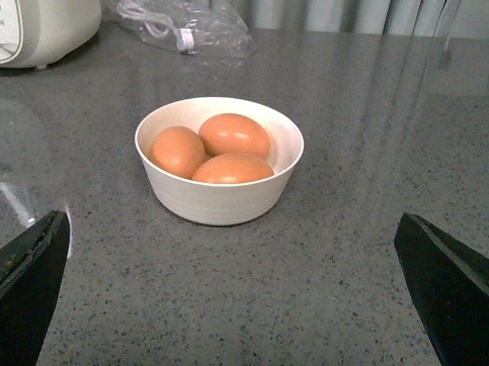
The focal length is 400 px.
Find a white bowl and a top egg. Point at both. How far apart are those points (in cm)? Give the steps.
White bowl: pixel (211, 204), depth: about 24.9 cm
Top egg: pixel (227, 133), depth: about 30.3 cm
Gap across the image: about 4.6 cm
Depth gap = 30.3 - 24.9 = 5.4 cm
Straight-line distance = sqrt(gap across the image^2 + depth gap^2) = sqrt(4.6^2 + 5.4^2) = 7.1 cm
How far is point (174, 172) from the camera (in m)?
0.27
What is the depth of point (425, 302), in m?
0.09
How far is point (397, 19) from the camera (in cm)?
65.3
